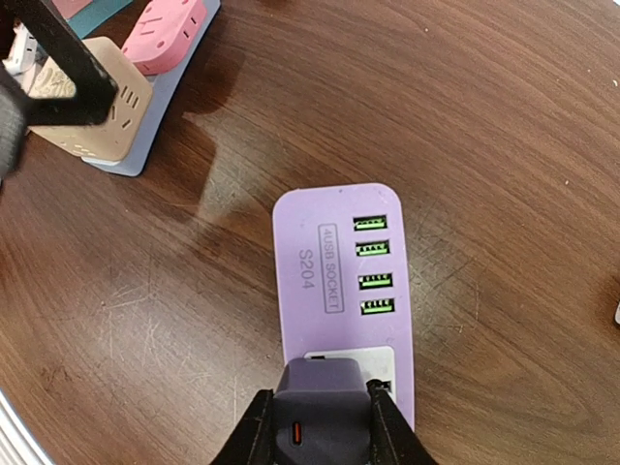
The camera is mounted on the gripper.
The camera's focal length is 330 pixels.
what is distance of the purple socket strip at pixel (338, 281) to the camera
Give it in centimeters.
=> 11.7 centimeters
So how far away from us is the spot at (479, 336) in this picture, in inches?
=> 6.4 inches
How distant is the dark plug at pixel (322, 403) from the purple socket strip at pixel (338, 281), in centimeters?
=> 4.7 centimeters
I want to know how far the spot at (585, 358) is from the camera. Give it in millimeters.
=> 150 millimeters
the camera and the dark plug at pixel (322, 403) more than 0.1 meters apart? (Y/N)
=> N
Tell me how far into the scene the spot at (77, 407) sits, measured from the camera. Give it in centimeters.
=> 17.6 centimeters
